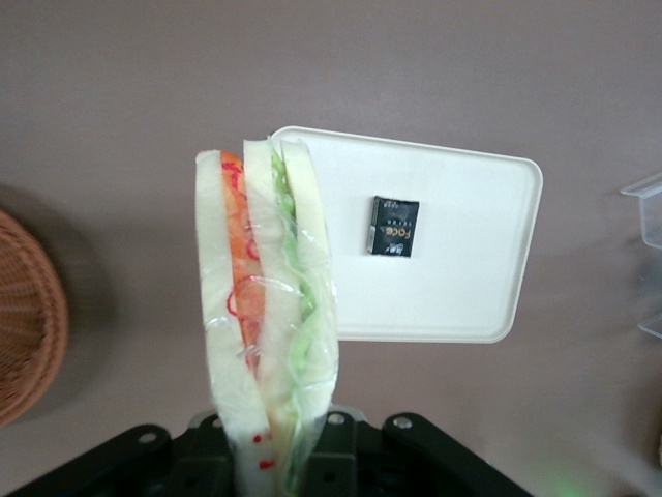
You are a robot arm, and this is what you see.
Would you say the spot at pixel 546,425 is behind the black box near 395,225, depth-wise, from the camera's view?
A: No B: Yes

B

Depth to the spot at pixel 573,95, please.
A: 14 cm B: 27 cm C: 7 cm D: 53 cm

D

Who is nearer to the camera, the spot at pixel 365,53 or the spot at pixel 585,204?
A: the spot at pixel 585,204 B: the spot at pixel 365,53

B

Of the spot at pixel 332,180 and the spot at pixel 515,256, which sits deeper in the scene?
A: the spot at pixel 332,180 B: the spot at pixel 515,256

B

